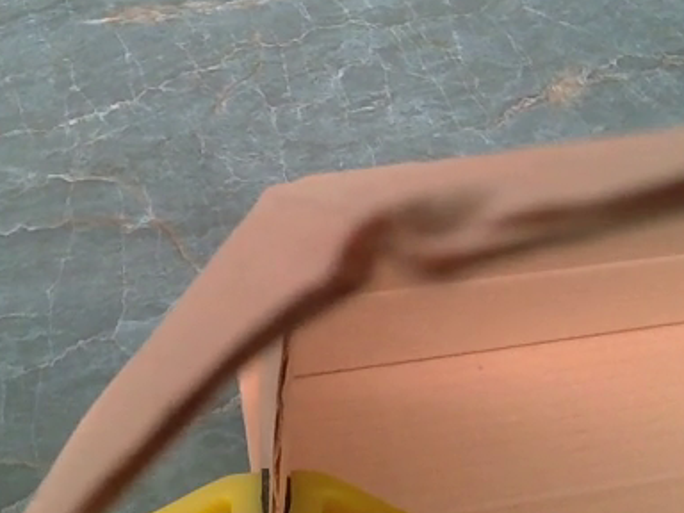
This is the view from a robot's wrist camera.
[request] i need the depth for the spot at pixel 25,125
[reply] about 24.3 cm
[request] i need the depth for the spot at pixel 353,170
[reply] about 23.7 cm
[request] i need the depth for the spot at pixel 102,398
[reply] about 19.1 cm
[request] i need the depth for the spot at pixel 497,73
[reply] about 26.5 cm
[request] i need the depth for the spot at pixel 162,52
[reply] about 26.5 cm
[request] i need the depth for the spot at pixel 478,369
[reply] about 19.1 cm
